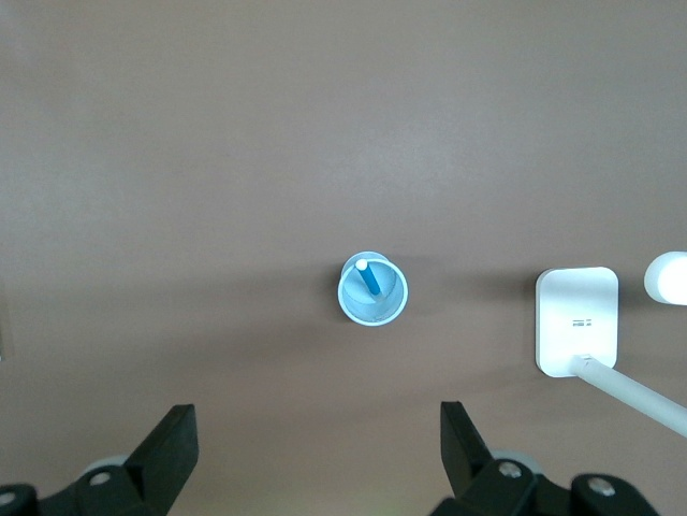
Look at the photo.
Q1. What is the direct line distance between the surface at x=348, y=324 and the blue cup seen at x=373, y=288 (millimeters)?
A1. 75mm

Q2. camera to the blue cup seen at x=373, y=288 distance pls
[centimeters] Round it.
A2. 60cm

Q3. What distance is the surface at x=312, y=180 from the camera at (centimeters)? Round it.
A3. 61cm

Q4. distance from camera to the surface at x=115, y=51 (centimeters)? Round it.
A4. 59cm

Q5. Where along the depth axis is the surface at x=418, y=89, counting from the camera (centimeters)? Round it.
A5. 59cm

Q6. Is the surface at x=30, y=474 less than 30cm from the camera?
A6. Nope

